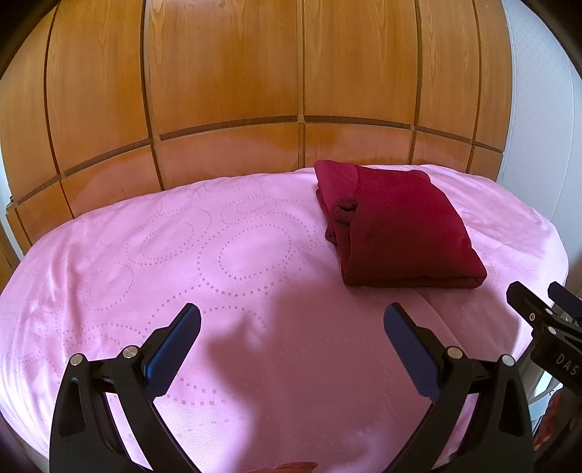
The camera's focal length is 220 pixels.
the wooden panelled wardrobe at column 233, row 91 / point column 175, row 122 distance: 16.0 cm
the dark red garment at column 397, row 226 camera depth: 23.5 cm
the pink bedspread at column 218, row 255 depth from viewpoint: 28.7 cm
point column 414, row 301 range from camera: 21.7 cm
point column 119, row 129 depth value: 38.8 cm
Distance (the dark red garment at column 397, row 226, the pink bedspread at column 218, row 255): 22.6 cm
